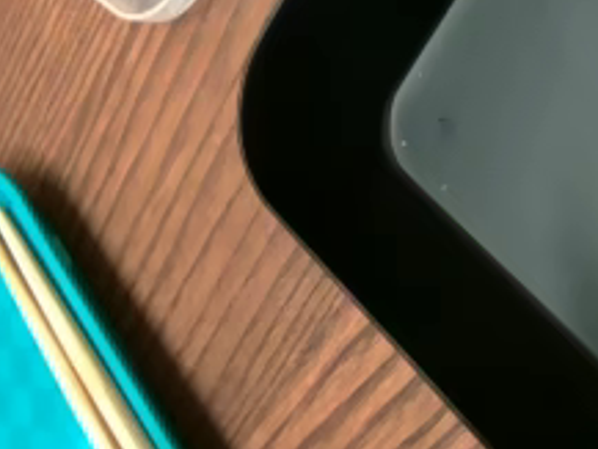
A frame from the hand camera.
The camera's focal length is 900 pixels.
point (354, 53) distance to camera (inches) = 7.8
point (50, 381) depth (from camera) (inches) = 11.9
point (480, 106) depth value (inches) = 7.9
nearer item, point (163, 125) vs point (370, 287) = point (370, 287)
